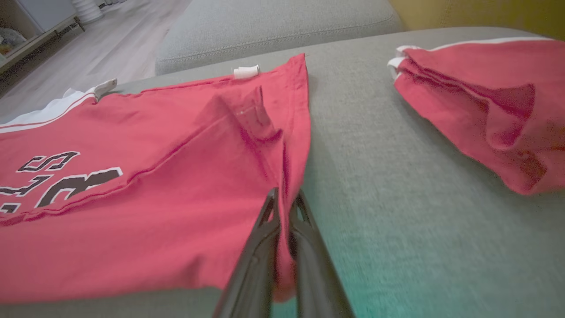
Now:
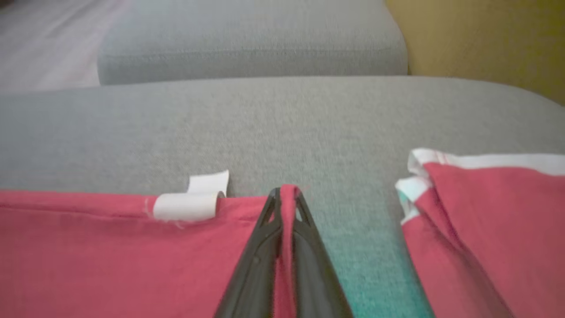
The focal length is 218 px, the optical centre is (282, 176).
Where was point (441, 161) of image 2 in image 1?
[414, 48]
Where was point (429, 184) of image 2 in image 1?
[406, 57]
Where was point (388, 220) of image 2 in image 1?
[387, 92]
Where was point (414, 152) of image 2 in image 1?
[397, 48]
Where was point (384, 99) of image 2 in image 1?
[380, 42]
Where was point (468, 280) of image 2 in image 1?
[432, 89]
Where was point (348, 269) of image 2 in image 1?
[364, 113]
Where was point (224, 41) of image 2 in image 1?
[253, 35]
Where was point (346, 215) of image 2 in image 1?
[360, 93]
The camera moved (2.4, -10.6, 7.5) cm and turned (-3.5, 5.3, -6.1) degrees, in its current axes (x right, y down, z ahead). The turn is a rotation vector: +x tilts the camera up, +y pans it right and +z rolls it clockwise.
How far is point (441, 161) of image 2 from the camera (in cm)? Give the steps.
Match in image 1: (414, 48)
Lens distortion: small
With the camera's turn undone = (414, 48) rotated by (3.5, -5.3, 6.1) degrees = (405, 51)
Disparity in y = 51 - 161 = -110 px
Pixels from centre = 51 - 176 = -125 px
Depth = (focal length · move down - pixels from centre · move ahead) / disparity = (218 · (-10.6) - (-125) · 7.5) / (-110) = (-2310.8 - (-937.5)) / (-110) = -1373.3 / (-110) = 12.5 cm
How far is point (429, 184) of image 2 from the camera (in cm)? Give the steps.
Match in image 1: (406, 57)
Lens distortion: small
With the camera's turn undone = (406, 57) rotated by (3.5, -5.3, 6.1) degrees = (396, 58)
Disparity in y = 58 - 184 = -126 px
Pixels from centre = 58 - 176 = -118 px
Depth = (focal length · move down - pixels from centre · move ahead) / disparity = (218 · (-10.6) - (-118) · 7.5) / (-126) = (-2310.8 - (-885)) / (-126) = -1425.8 / (-126) = 11.3 cm
